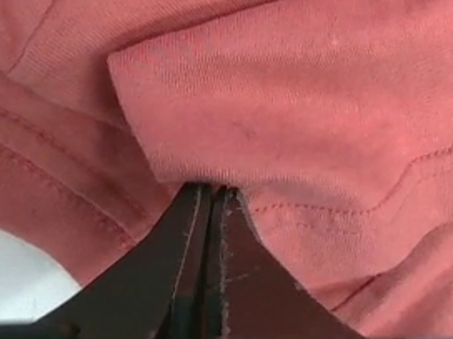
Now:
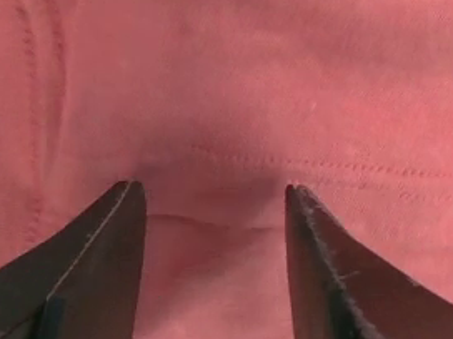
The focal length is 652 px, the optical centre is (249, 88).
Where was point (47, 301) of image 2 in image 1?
on the gripper
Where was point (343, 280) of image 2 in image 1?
on the gripper
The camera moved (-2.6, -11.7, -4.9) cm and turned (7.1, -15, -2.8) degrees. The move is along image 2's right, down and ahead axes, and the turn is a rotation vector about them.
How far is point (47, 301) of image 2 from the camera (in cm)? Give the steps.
Same point in image 1: it moves with the camera, so can't triangulate
Depth by eye: about 8.1 cm
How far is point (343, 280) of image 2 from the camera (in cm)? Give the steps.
Same point in image 1: it moves with the camera, so can't triangulate
Depth by eye: about 8.9 cm
